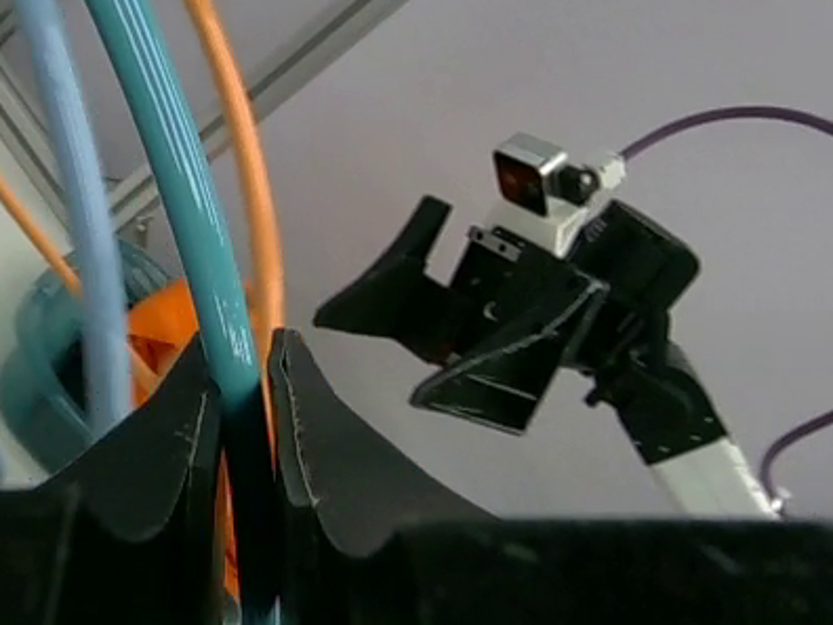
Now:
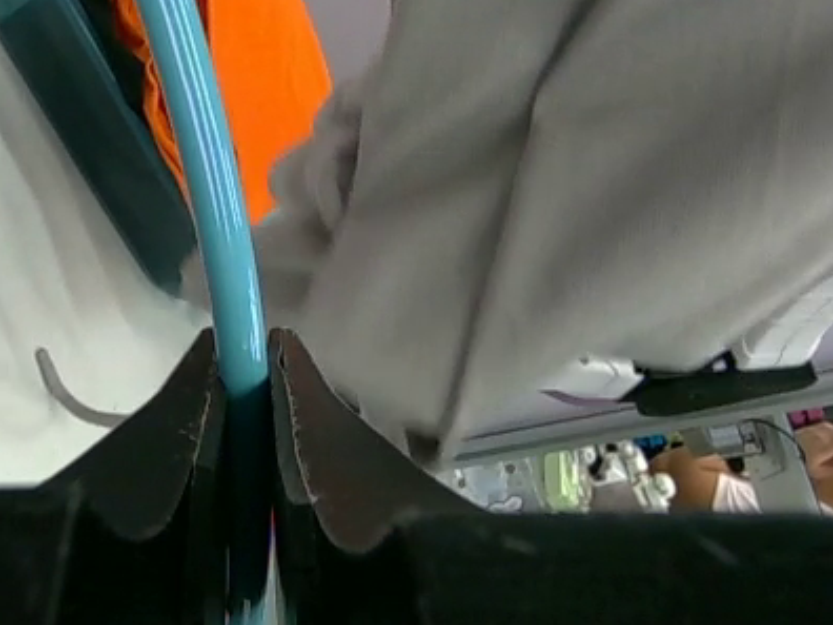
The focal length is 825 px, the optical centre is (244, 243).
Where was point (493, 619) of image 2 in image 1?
on the gripper
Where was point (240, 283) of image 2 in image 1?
moved
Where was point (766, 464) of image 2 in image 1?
out of view
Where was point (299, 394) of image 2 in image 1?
on the gripper
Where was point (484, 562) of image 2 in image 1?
on the gripper
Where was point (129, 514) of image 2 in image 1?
on the gripper
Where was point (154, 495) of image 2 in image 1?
on the gripper
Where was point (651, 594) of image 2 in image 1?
on the gripper
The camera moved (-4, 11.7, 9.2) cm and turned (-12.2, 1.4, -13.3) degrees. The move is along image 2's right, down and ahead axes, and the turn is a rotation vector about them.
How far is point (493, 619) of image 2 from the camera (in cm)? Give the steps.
In image 1: it moves with the camera, so can't triangulate
Depth: about 3.1 cm
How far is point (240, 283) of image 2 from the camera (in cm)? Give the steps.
In image 1: it moved, so can't triangulate
Depth: about 10.9 cm
